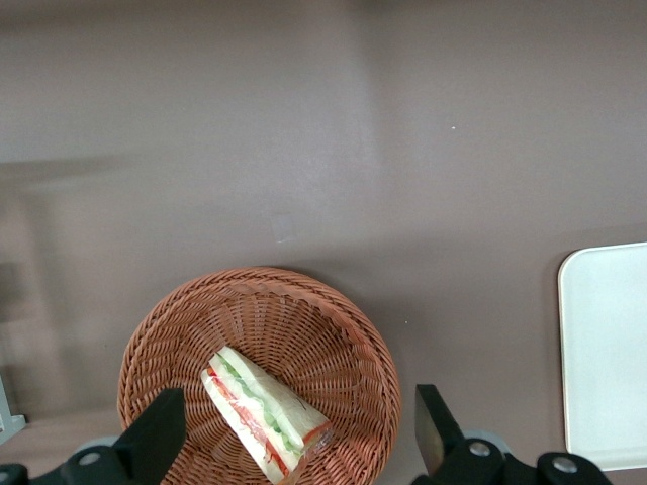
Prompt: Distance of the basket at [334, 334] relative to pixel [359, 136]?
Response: 222 mm

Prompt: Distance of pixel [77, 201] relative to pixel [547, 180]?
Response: 530 mm

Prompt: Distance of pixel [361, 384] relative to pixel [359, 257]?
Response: 144 mm

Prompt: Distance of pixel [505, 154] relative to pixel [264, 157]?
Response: 267 mm

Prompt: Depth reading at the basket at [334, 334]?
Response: 443 mm

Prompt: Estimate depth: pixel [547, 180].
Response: 432 mm

